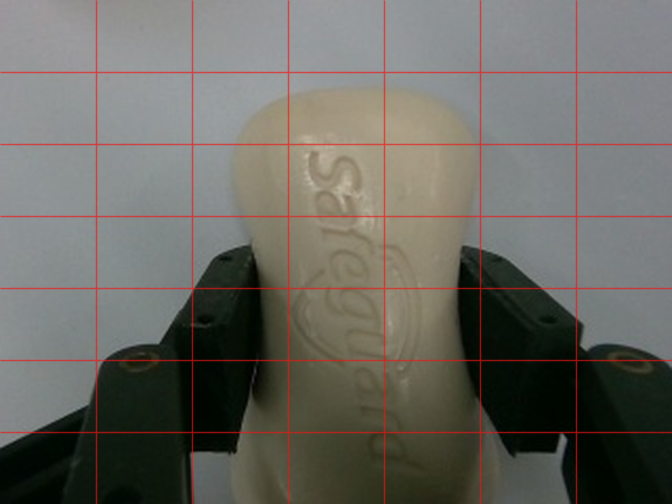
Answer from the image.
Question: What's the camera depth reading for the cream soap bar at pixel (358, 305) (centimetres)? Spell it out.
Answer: eight centimetres

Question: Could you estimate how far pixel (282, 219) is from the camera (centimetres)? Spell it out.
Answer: eight centimetres

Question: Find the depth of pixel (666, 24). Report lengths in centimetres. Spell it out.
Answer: twelve centimetres

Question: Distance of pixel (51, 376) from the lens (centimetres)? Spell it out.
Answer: eleven centimetres

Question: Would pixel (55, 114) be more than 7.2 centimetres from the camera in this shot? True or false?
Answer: true

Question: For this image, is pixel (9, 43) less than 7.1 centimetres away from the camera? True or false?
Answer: false

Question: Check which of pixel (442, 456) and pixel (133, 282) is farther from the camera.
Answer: pixel (133, 282)

